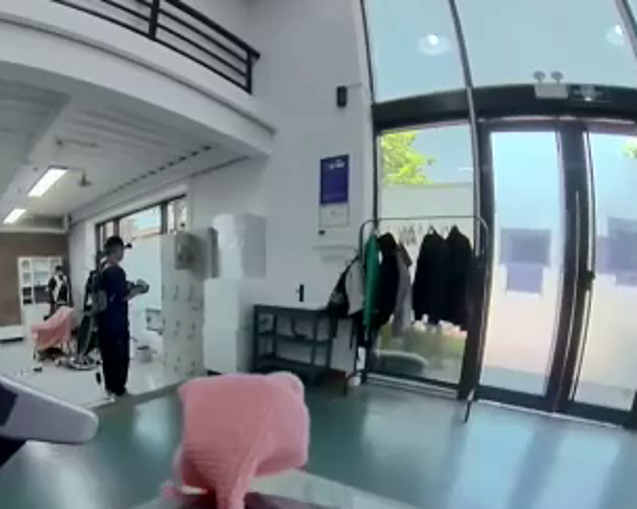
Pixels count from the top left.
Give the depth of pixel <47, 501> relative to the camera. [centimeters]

Approx. 77.7 cm.

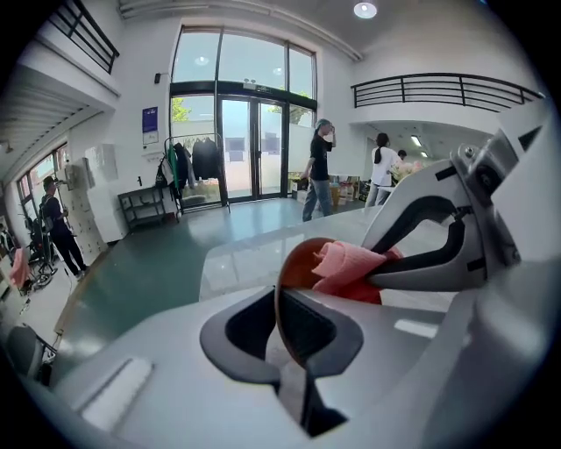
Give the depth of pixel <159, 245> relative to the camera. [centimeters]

Approx. 150.2 cm.

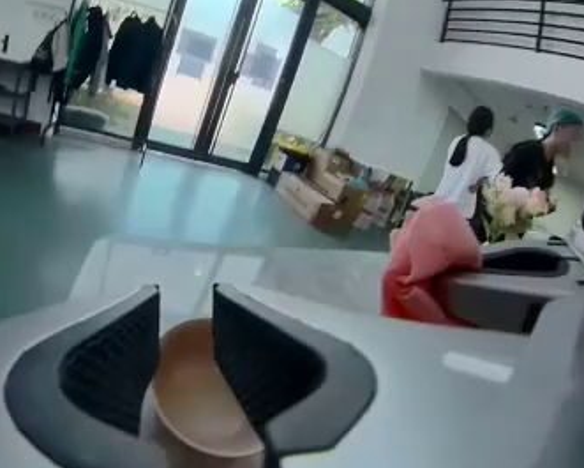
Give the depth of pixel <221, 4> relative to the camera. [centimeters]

Approx. 213.0 cm.

